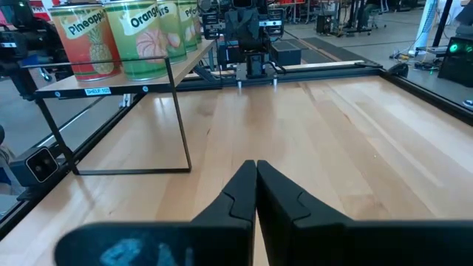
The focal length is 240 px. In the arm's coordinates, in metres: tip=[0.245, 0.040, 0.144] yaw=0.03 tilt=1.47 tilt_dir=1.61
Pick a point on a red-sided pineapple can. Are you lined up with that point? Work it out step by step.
Red-sided pineapple can: at (81, 41)
Where the gripper would land if it went straight down: below the picture
Offset right in the picture ≈ -0.221 m
Offset up in the picture ≈ 0.264 m
Picture right, in the arm's axes = (cos(yaw), sin(yaw)) = (cos(0.03), sin(0.03)) = (1.000, 0.030)
Picture up, in the arm's axes = (-sin(yaw), cos(yaw)) = (-0.030, 1.000)
Move = offset right × picture right + offset up × picture up = -0.221 × (1.000, 0.030) + 0.264 × (-0.030, 1.000) = (-0.229, 0.257) m
New position = tip + move = (0.245, 0.040) + (-0.229, 0.257) = (0.016, 0.297) m
Distance to move = √((-0.229)² + 0.257²) = 0.344 m
Lined up (within 0.02 m)? 0.344 ≥ 0.02, so no
